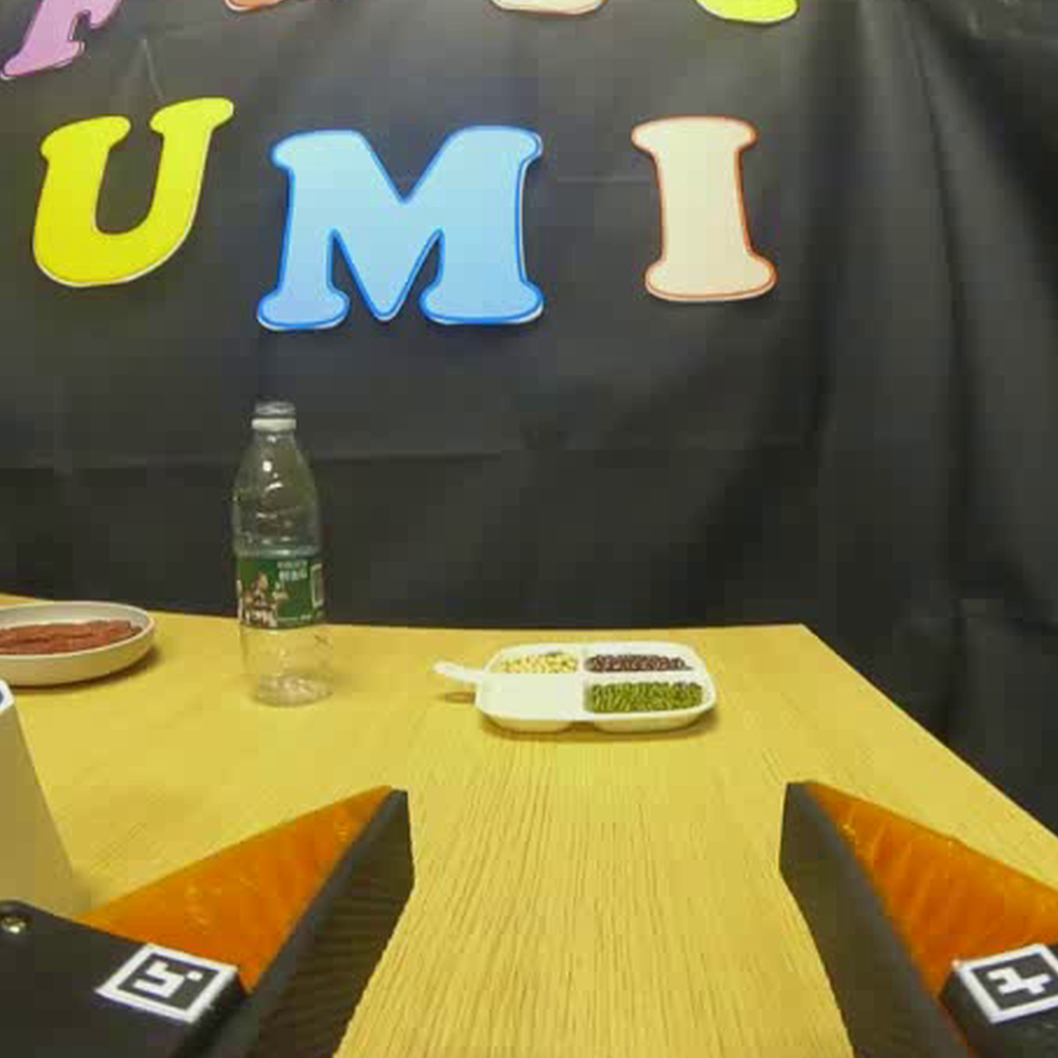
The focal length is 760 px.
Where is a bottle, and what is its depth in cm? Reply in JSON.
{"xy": [278, 523], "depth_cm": 47.9}
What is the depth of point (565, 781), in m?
0.38
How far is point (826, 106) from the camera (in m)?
0.84
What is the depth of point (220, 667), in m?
0.55
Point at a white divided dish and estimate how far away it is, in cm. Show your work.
Pixel: (527, 697)
Edge pixels: (471, 687), (714, 687)
Span in the image = 714 - 471 = 243 px
Actual span: about 16.0 cm
Distance from the camera = focal length * actual span / span in the image = 760 * 16.0 / 243 = 50.0 cm
